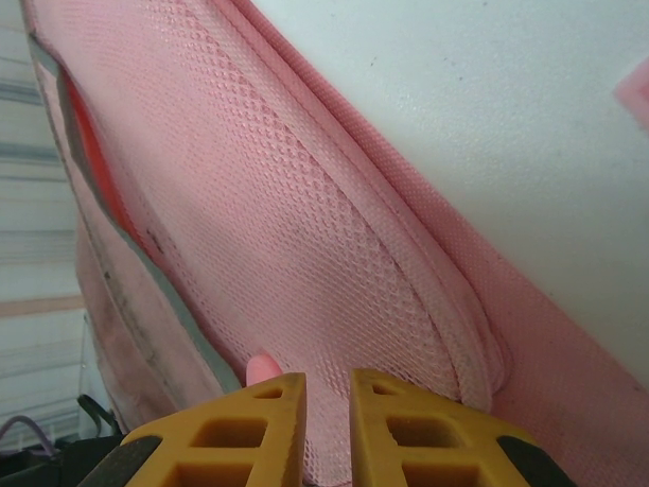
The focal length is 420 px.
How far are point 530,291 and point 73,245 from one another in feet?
2.104

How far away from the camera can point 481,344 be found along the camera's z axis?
0.091 meters

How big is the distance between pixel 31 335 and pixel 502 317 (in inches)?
28.44

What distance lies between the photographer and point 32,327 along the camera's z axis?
615 millimetres

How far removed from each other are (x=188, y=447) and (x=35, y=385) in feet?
2.525

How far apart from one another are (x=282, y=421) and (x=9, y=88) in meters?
0.551

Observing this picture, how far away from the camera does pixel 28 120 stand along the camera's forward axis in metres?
0.479

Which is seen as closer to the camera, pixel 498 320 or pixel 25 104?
pixel 498 320

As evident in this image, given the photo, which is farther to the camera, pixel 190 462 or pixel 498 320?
pixel 498 320

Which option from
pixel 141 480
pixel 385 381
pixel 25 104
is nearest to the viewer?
pixel 141 480

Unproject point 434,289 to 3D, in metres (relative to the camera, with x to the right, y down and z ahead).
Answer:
(0.024, 0.010, 0.090)

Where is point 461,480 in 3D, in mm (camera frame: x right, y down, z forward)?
(20, 34, 61)

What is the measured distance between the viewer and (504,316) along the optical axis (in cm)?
9.1

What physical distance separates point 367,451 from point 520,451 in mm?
22

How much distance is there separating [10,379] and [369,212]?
759 millimetres

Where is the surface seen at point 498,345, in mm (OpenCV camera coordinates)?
(39, 23, 92)

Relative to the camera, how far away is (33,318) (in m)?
0.610

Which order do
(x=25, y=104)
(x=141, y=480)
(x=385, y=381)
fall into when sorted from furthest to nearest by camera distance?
1. (x=25, y=104)
2. (x=385, y=381)
3. (x=141, y=480)

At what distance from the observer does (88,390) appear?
66.5 cm

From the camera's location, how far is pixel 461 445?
0.212 ft

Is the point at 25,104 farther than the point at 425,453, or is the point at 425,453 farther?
the point at 25,104

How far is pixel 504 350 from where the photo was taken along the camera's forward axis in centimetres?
9.2

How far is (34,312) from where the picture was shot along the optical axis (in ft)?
1.987
